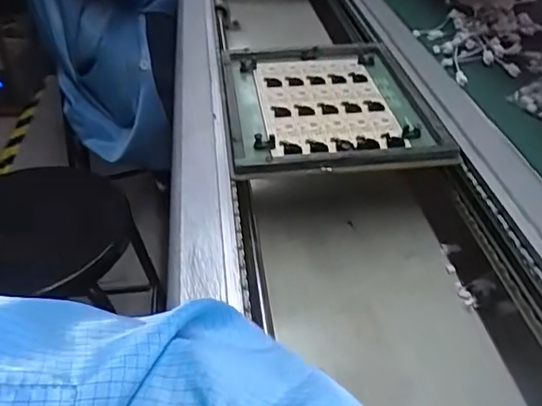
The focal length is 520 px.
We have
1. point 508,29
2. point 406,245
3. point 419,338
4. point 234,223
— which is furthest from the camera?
point 508,29

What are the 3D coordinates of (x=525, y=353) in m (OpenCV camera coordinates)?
(0.216, 0.128, 0.440)

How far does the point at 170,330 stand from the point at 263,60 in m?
0.467

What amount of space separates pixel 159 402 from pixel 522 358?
354 millimetres

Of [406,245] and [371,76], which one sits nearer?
[406,245]

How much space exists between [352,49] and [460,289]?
0.326 metres

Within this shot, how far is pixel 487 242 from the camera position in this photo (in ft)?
1.421

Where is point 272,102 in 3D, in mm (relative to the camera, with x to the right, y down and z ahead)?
(2, -108, 556)

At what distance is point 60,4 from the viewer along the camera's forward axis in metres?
1.068

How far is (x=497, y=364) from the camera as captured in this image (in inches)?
17.54

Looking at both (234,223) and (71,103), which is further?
(71,103)

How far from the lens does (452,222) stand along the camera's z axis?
521 millimetres

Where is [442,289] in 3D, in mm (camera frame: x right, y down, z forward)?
(159, 80, 482)

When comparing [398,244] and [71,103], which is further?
[71,103]

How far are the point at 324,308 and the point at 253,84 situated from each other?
273 mm

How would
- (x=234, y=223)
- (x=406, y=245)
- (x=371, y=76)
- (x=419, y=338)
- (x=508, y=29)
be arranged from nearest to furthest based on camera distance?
(x=234, y=223) < (x=419, y=338) < (x=406, y=245) < (x=371, y=76) < (x=508, y=29)

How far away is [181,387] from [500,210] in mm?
314

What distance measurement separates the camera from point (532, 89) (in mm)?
532

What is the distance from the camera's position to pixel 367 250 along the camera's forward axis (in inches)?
21.14

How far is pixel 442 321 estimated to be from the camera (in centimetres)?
46.7

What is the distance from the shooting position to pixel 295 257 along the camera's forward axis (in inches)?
22.09

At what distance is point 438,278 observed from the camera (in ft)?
1.608

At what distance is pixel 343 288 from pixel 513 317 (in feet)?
0.503
